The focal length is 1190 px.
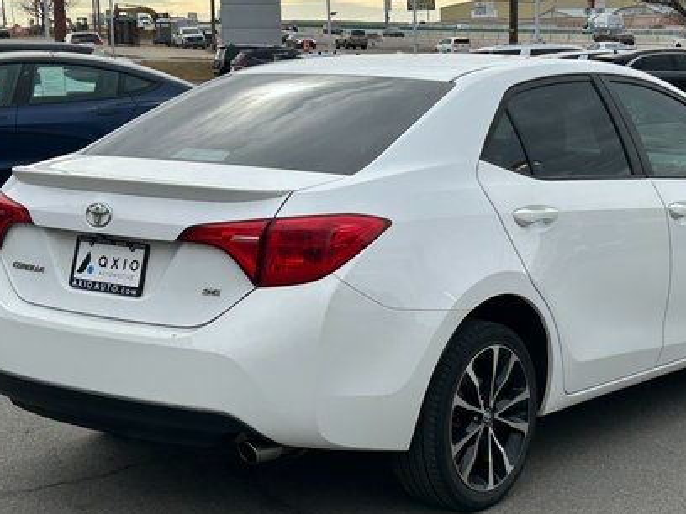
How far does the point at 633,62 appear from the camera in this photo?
25719 millimetres

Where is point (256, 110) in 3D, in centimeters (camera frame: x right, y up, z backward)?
(-34, 59, -478)

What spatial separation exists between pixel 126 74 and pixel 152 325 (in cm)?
867

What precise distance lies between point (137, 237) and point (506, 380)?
1.45 m

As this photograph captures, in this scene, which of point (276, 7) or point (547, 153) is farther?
point (276, 7)

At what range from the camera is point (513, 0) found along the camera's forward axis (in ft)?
133

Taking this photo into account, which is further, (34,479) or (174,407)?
(34,479)

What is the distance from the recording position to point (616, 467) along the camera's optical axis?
191 inches

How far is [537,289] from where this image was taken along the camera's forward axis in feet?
14.5

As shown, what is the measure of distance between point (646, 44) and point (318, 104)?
73.6 meters

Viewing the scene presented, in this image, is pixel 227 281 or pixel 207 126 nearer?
pixel 227 281

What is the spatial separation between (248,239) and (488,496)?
1.38m

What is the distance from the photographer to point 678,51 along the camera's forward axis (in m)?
26.9

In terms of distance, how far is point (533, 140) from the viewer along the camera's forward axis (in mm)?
4721

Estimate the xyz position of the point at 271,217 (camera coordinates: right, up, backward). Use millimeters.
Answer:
(-227, 126, -3823)

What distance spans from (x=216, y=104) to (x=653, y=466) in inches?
92.7

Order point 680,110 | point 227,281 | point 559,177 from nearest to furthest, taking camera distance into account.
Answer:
point 227,281 < point 559,177 < point 680,110

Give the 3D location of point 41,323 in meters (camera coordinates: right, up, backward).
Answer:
(-1.04, -0.23, -4.18)

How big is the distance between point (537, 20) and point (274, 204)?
39817 mm

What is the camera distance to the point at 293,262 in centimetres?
377

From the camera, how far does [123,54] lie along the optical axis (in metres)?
77.3

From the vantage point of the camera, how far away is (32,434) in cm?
536

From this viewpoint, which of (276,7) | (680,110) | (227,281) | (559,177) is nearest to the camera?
(227,281)
